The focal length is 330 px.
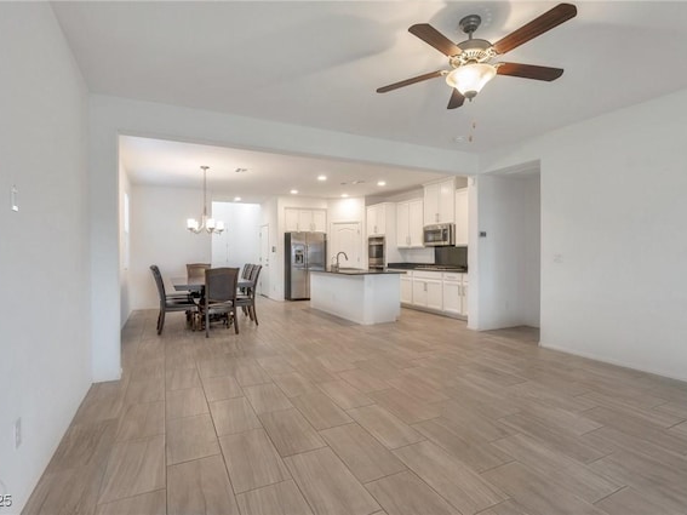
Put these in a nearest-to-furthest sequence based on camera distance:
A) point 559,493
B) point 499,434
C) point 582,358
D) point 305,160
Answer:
point 559,493 → point 499,434 → point 582,358 → point 305,160

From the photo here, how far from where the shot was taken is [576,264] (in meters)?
4.14

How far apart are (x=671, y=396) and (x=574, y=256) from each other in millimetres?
1696

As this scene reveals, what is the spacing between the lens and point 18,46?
5.10 feet

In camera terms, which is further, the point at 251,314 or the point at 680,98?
the point at 251,314

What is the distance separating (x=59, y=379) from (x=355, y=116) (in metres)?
3.46

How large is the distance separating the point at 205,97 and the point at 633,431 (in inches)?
171

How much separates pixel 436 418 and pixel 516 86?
2.92m

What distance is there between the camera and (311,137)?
4.01 metres

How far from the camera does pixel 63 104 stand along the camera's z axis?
2247mm

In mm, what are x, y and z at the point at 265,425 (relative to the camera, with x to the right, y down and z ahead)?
(-552, 1186, 2339)

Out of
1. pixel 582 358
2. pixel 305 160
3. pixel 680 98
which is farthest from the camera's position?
pixel 305 160

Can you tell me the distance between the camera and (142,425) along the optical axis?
7.57 feet

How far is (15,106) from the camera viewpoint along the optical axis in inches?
58.6

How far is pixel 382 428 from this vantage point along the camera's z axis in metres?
2.33

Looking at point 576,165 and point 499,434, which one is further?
point 576,165

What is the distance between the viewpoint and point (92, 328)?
2.97 meters

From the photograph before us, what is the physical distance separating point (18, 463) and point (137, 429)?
81 centimetres

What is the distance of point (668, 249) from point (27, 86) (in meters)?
5.13

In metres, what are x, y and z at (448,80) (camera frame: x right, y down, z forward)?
(0.70, -1.19, 2.27)

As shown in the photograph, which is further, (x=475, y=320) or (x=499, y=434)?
(x=475, y=320)

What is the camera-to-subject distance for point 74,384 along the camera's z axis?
2440mm

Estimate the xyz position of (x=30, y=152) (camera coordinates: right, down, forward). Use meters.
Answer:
(-1.62, -0.54, 1.66)
